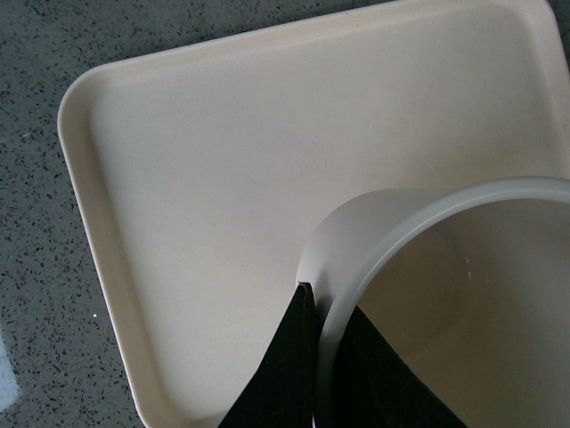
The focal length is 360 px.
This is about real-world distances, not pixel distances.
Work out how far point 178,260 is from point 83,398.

~94 millimeters

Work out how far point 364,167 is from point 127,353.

~173 millimeters

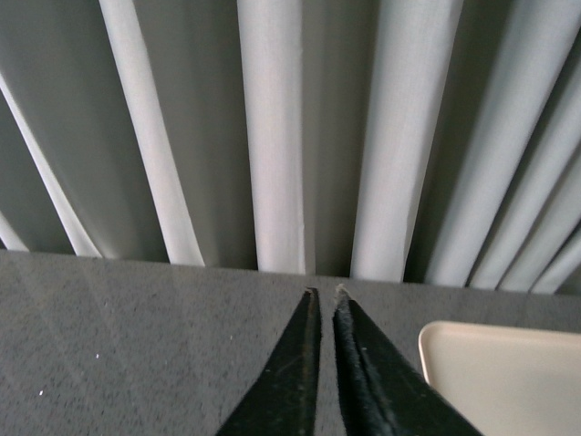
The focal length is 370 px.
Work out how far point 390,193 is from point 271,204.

~137 millimeters

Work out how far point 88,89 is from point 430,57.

~353 millimeters

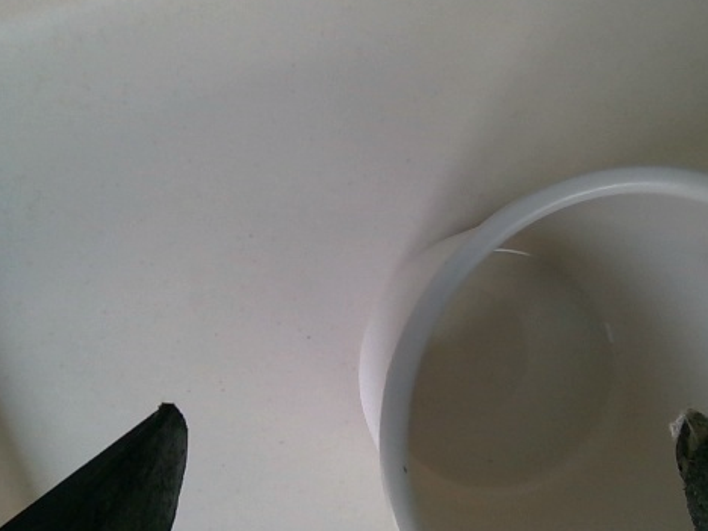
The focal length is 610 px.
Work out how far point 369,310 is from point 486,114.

~74 millimeters

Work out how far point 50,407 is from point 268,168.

~99 millimeters

